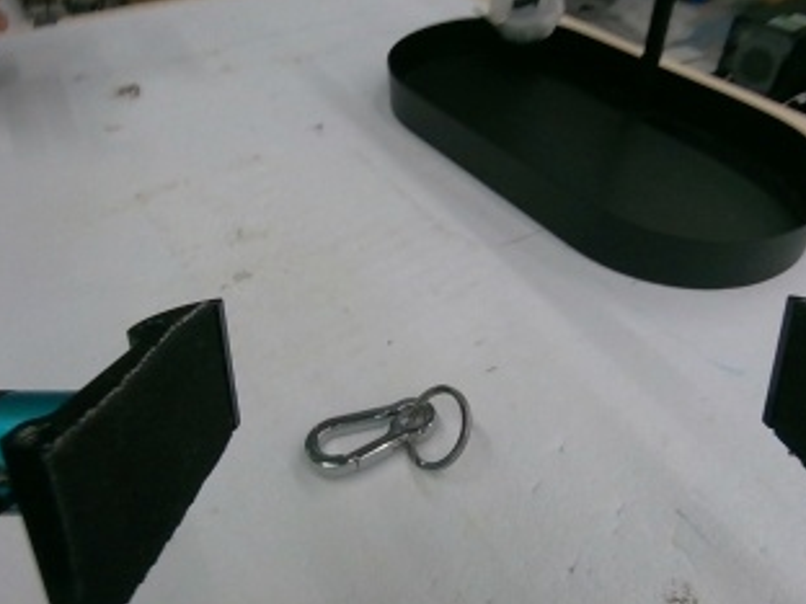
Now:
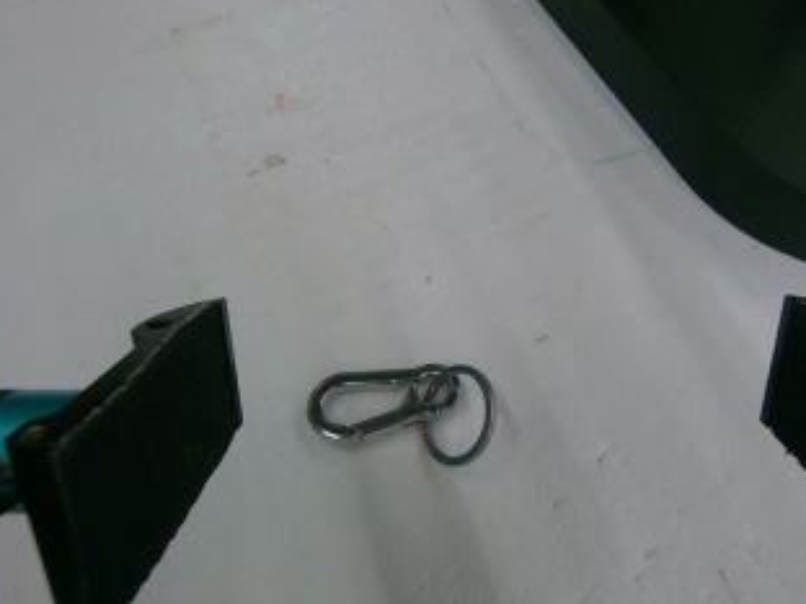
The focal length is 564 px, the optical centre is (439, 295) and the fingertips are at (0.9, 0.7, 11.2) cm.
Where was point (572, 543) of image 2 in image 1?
[555, 516]
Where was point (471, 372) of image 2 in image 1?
[446, 390]
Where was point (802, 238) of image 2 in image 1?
[668, 269]
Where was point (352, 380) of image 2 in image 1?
[340, 422]
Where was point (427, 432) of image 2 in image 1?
[412, 451]
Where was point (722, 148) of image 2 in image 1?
[592, 213]
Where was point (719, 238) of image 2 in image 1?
[607, 281]
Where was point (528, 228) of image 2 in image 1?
[461, 294]
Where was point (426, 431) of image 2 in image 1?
[411, 451]
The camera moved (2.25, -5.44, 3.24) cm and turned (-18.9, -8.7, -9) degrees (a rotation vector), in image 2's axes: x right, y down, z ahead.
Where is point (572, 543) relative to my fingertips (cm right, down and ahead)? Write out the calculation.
In image 1: (555, 516)
Lens distortion: small
With the camera's turn undone = (555, 516) rotated by (18.9, 8.7, 9) degrees = (615, 345)
Parallax in y = 345 - 543 = -198 px
Pixels from centre = 345 - 295 = 50 px
Depth = (focal length * move down - pixels from centre * move ahead) / parallax = (564 * (-5.44) - 50 * 3.24) / (-198) = (-3068.16 - 162) / (-198) = -3230.16 / (-198) = 16.3 cm
Right of the camera = (x - centre x) * depth / focal length = (572 - 439) * 16.3 / 564 = 3.8 cm
Down from the camera = (y - centre y) * depth / focal length = (543 - 295) * 16.3 / 564 = 7.2 cm
Offset = (right, down, depth) - fingertips = (3.8, 7.2, 16.3) - (0.9, 0.7, 11.2) = (2.9, 6.5, 5.1) cm
Between the fingers? no
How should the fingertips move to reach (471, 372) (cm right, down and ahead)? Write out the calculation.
In image 1: (446, 390)
Lens distortion: small
With the camera's turn undone = (446, 390) rotated by (18.9, 8.7, 9) degrees = (532, 209)
Parallax in y = 209 - 372 = -163 px
Pixels from centre = 209 - 295 = -86 px
Depth = (focal length * move down - pixels from centre * move ahead) / parallax = (564 * (-5.44) - (-86) * 3.24) / (-163) = (-3068.16 - (-278.64)) / (-163) = -2789.52 / (-163) = 17.1 cm
Right of the camera = (x - centre x) * depth / focal length = (471 - 439) * 17.1 / 564 = 1.0 cm
Down from the camera = (y - centre y) * depth / focal length = (372 - 295) * 17.1 / 564 = 2.3 cm
Offset = (right, down, depth) - fingertips = (1.0, 2.3, 17.1) - (0.9, 0.7, 11.2) = (0.1, 1.6, 5.9) cm
Between the fingers? no
